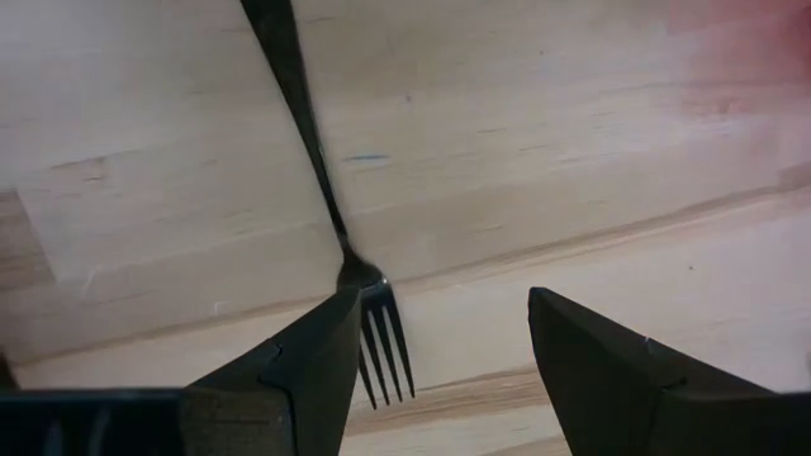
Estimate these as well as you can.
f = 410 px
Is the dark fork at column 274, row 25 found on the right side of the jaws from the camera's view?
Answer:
No
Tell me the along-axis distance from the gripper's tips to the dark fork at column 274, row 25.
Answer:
0.071 m
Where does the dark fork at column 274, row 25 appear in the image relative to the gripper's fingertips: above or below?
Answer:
Above
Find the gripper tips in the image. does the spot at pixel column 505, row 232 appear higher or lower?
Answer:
Higher
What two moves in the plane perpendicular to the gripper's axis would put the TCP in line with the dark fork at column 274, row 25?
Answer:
0.060 m left / 0.075 m up
